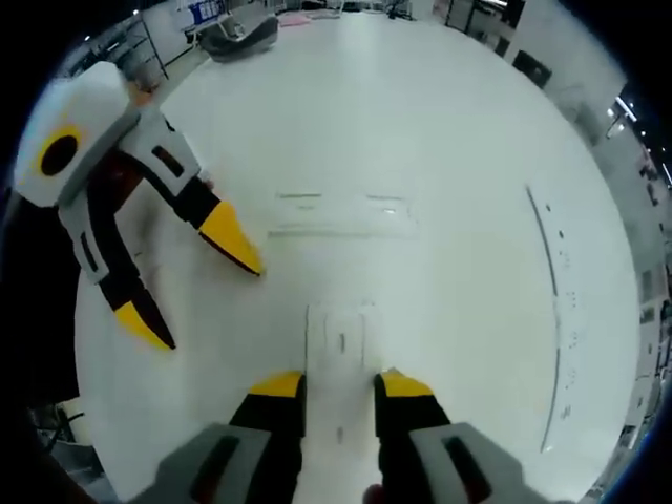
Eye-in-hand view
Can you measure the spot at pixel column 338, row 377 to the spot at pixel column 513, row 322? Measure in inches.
~5.6 in

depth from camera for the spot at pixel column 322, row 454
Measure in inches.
~4.2 in

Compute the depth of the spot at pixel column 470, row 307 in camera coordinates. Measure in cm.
~13.7 cm

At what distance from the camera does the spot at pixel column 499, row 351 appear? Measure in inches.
~5.0 in

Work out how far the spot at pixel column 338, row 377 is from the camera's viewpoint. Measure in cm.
~12.3 cm

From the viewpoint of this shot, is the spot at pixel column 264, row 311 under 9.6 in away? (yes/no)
yes

